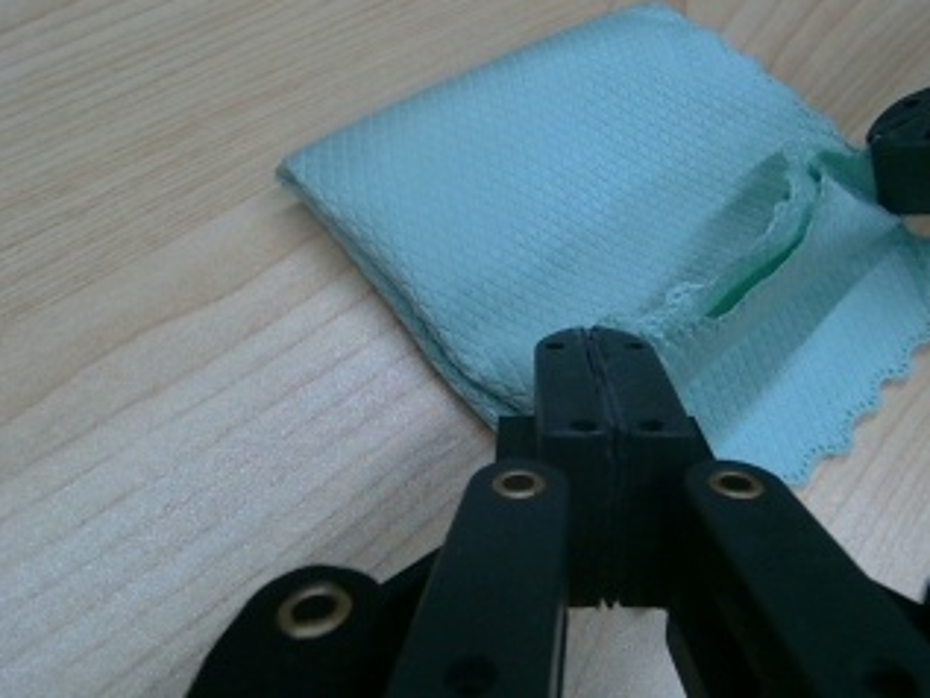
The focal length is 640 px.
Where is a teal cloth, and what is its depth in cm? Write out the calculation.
Location: (614, 186)
Endpoints: (472, 73), (829, 454)
Apparent size = sqrt((829 - 472)^2 + (454 - 73)^2) = 522 px
Actual size: about 12.3 cm
Depth = focal length * actual size / apparent size = 640 * 12.3 / 522 = 15.1 cm
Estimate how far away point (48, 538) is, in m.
0.108
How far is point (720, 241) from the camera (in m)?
0.146
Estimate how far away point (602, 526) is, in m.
0.079
